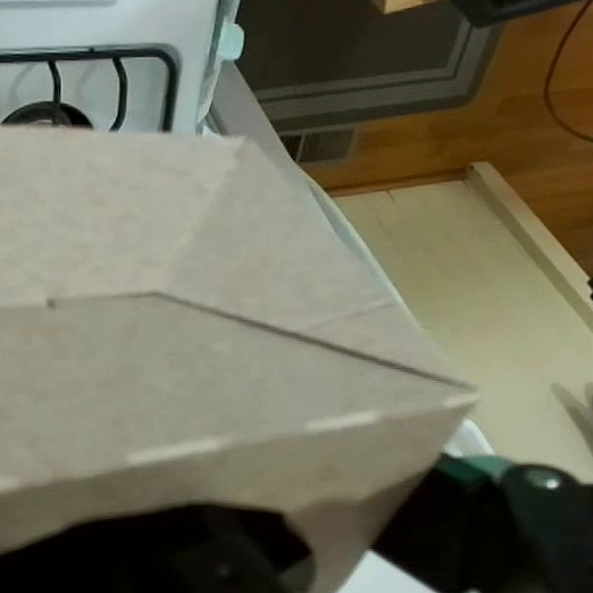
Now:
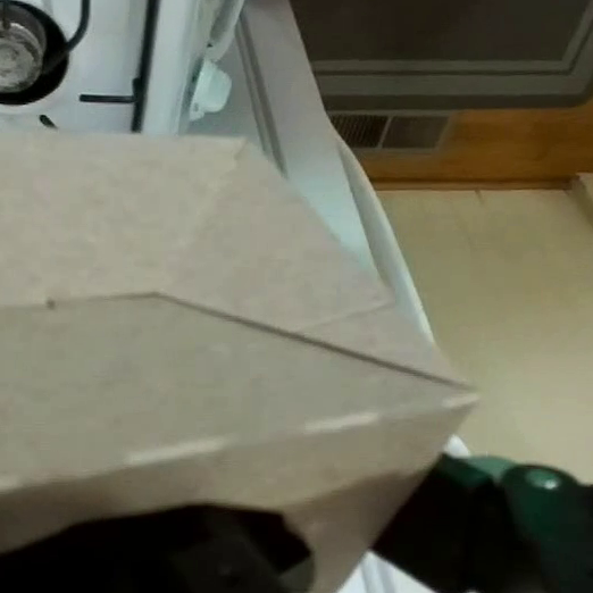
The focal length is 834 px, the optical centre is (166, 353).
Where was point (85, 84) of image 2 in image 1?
hidden
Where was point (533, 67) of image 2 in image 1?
[423, 76]
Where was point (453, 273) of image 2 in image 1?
[382, 268]
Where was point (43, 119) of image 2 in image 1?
hidden
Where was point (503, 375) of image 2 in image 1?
[443, 354]
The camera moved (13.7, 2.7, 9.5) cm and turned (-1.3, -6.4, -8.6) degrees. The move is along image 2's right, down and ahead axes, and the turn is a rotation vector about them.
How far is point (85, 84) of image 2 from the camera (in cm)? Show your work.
Same point in image 1: hidden, so can't triangulate
Depth by eye ≈ 69.2 cm
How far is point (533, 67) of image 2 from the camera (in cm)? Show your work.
Same point in image 1: (423, 76)
Lens distortion: small
With the camera's turn undone = (423, 76) rotated by (1.3, 6.4, 8.6) degrees = (574, 93)
Shift in x = 574 − 533 = 41 px
Pixels from centre = 574 − 166 = 408 px
Depth = (focal length × move right − pixels from centre × move ahead) ÷ shift = (834 × 13.7 − 408 × 9.5) ÷ 41 = (11425.8 − 3876) ÷ 41 = 7549.8 ÷ 41 = 184.1 cm
